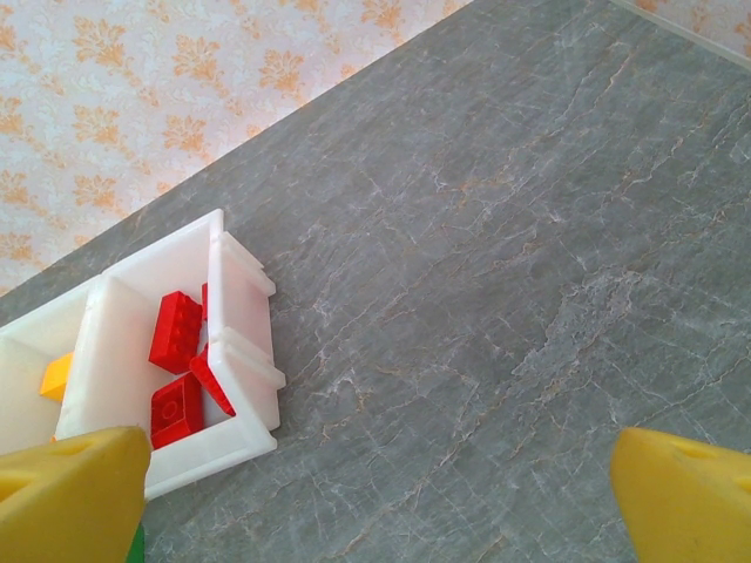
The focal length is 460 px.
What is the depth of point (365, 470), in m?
0.279
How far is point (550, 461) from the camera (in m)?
0.240
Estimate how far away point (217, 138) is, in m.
0.577
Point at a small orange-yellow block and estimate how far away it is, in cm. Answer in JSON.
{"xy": [55, 375], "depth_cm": 40.4}
